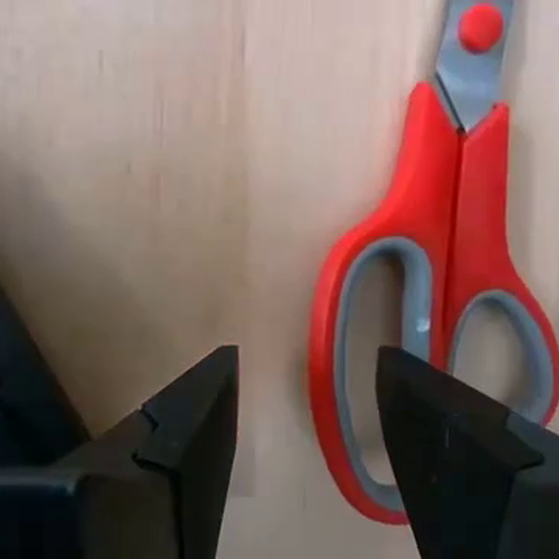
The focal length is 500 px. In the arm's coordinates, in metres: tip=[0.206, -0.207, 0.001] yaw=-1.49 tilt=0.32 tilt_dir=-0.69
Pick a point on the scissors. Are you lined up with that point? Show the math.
Scissors: pixel (434, 225)
Going straight down, the gripper lands at: (288, 344)
Offset right in the image ≈ 0.036 m
Offset up in the image ≈ 0.031 m
Image right, in the arm's axes = (cos(yaw), sin(yaw)) = (cos(-1.49), sin(-1.49)) = (0.081, -0.997)
Image up, in the arm's axes = (-sin(yaw), cos(yaw)) = (0.997, 0.081)
Move = offset right × image right + offset up × image up = 0.036 × (0.081, -0.997) + 0.031 × (0.997, 0.081) = (0.034, -0.033) m
New position = tip + move = (0.206, -0.207) + (0.034, -0.033) = (0.240, -0.240) m
Distance to move = √(0.034² + (-0.033)²) = 0.047 m
Lined up (within 0.02 m)? 0.047 ≥ 0.02, so no
